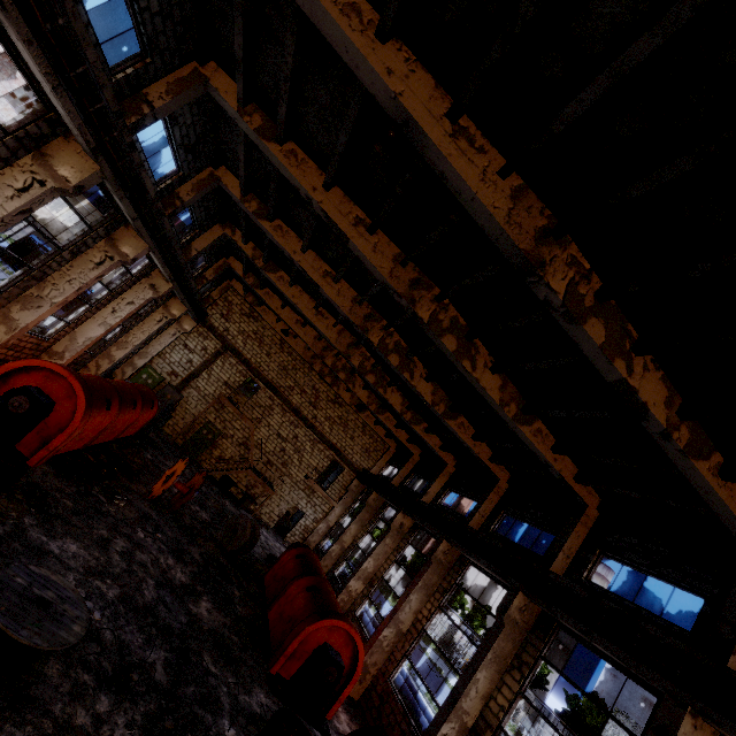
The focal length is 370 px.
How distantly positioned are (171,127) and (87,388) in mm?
7956

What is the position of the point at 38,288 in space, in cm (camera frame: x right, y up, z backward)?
(-1059, 257, -1183)

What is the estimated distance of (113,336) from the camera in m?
19.6

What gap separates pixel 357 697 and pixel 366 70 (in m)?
18.8

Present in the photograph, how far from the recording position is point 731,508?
25.4ft

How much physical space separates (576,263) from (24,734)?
11.0 metres

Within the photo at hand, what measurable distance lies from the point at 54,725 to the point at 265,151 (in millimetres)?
12234

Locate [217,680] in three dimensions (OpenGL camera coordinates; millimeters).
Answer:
(-3524, -7331, -8641)

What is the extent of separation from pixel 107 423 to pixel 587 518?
54.4 ft

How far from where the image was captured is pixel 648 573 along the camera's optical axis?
1004 cm

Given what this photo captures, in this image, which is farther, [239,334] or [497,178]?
[239,334]

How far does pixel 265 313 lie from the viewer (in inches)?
1064

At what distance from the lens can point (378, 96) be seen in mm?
6375

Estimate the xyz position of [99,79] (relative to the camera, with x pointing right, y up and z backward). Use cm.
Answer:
(-514, 551, -704)

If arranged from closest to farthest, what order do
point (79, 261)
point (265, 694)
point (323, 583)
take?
1. point (265, 694)
2. point (79, 261)
3. point (323, 583)

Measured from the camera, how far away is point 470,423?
637 inches

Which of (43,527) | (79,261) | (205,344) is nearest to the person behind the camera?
(43,527)

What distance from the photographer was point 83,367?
19594 millimetres

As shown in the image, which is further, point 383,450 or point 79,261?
point 383,450

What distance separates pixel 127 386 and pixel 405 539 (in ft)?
48.9

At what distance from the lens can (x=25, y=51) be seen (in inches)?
233

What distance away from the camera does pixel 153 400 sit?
18016 mm

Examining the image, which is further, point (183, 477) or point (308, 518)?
point (308, 518)
